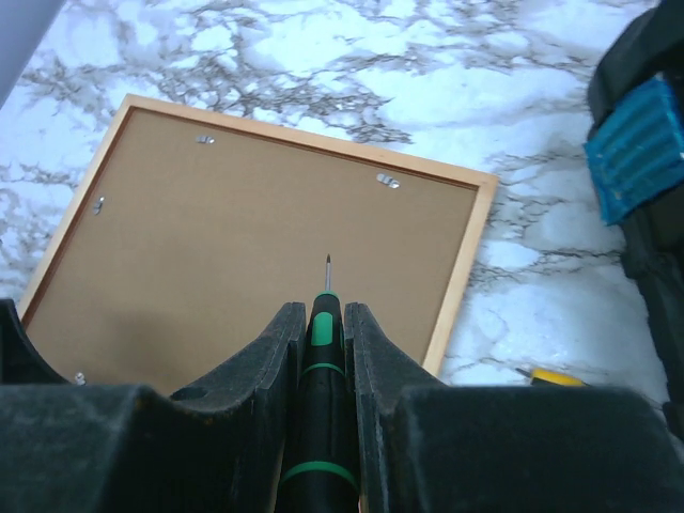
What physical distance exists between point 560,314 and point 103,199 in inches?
19.05

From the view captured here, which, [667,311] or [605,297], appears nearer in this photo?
[667,311]

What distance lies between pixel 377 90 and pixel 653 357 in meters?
0.35

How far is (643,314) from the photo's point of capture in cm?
33.6

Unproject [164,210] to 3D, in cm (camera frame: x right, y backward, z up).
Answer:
(-19.5, -44.9, 5.2)

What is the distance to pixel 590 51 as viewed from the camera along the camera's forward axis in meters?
0.41

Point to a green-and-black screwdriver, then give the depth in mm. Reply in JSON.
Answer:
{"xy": [321, 412], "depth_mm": 94}

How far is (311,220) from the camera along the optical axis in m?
0.41

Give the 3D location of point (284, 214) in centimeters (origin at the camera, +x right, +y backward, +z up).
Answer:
(-6.0, -41.8, 4.4)

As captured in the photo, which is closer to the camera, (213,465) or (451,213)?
(213,465)

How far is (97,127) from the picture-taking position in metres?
0.51

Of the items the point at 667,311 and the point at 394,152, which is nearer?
the point at 667,311

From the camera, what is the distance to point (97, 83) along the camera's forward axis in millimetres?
535

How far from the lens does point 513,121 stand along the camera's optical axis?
404mm

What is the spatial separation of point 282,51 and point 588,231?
37.9 cm

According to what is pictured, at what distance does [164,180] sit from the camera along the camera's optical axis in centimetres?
46.0

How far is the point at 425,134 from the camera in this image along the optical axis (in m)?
0.42

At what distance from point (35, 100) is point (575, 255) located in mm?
671
